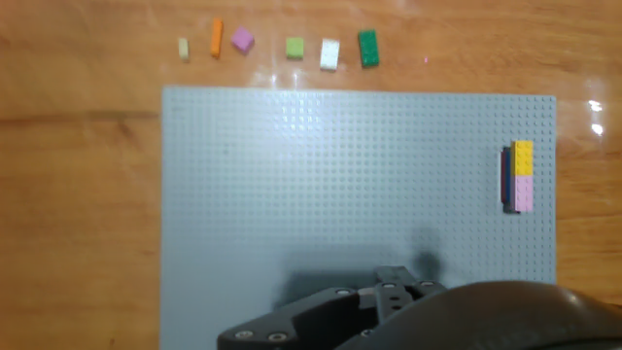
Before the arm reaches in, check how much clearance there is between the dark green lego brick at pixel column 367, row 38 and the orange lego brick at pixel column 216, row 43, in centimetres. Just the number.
12.7
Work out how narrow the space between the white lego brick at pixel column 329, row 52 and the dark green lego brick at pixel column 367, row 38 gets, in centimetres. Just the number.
1.9
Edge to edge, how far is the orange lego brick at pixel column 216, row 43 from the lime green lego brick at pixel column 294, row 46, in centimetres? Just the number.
6.0
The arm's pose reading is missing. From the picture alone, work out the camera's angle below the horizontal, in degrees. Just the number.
87
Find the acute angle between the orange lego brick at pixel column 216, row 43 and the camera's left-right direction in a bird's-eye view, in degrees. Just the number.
82
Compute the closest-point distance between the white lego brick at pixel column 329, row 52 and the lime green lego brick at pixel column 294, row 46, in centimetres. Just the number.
1.7
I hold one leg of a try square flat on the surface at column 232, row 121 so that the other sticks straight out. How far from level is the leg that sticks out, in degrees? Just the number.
90
